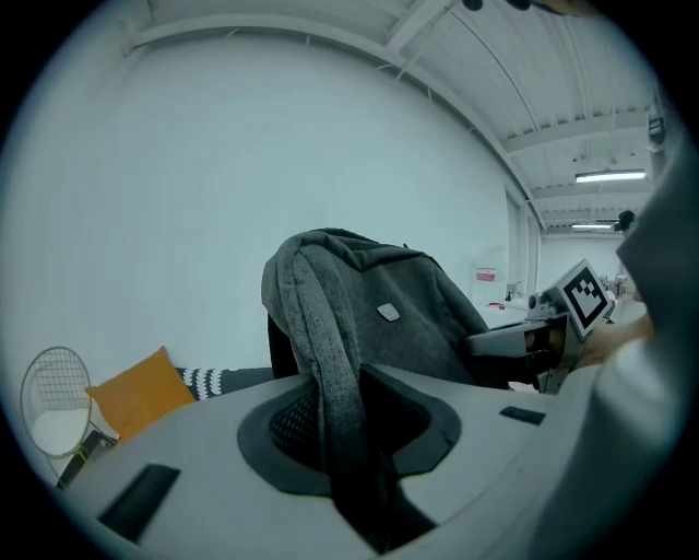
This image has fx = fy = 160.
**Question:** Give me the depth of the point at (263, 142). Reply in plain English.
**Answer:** Looks like 554 millimeters.

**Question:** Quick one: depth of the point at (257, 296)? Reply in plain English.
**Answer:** Roughly 624 millimeters from the viewpoint.

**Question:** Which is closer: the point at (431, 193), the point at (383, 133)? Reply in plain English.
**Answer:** That would be the point at (383, 133).

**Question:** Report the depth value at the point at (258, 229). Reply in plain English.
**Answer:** About 601 millimeters.

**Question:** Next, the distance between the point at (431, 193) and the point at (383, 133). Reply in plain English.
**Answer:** Best guess: 489 millimeters.

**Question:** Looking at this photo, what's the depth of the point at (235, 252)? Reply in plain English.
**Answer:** 573 millimeters or so.

